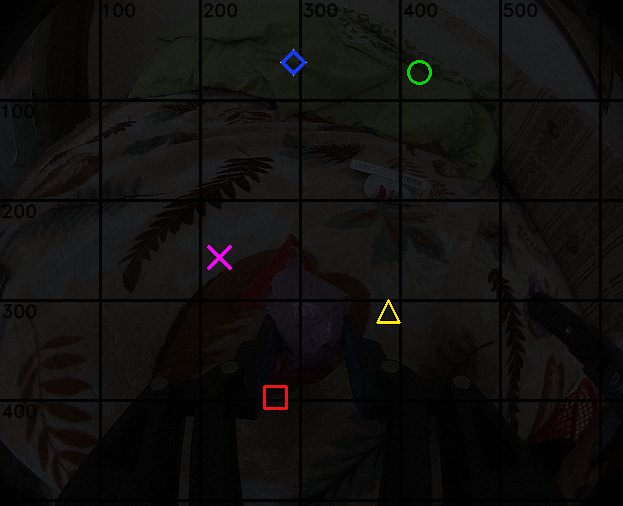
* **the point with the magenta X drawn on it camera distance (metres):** 0.178
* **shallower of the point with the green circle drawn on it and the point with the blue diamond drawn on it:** point with the blue diamond drawn on it
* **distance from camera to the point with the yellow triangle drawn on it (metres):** 0.182
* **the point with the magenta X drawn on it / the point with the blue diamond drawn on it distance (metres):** 0.467
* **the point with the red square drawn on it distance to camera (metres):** 0.120
